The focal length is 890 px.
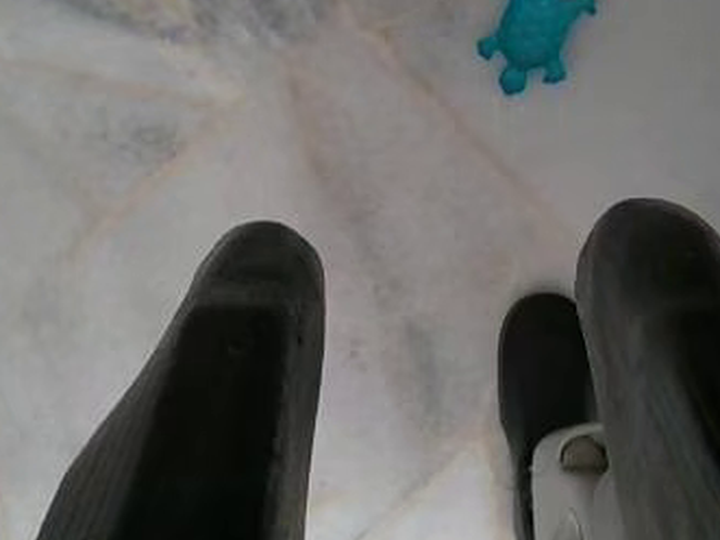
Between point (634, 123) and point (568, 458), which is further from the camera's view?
point (634, 123)

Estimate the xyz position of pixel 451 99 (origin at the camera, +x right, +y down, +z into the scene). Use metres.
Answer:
(0.067, -0.126, 0.643)

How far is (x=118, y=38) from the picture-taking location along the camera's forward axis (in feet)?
2.220

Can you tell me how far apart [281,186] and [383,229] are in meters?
0.084

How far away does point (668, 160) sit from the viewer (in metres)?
0.627

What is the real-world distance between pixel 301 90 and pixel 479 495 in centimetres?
32.7

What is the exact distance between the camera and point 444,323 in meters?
0.653

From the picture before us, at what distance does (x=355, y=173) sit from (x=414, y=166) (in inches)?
1.73

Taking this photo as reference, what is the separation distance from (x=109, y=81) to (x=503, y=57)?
30.1 centimetres

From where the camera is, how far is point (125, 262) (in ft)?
2.242

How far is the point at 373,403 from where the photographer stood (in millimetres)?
663

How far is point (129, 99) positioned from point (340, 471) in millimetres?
324

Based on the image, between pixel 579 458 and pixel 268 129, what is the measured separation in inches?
13.34

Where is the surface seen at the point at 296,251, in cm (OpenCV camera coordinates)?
(-0.8, -0.2, 10.6)

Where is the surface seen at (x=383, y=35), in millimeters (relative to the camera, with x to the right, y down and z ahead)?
(17, -174, 648)

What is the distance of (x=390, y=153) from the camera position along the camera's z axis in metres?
0.651

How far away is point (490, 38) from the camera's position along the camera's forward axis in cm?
63.7

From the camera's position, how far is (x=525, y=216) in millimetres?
641

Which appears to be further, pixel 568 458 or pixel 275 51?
pixel 275 51

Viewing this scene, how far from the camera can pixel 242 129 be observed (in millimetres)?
666
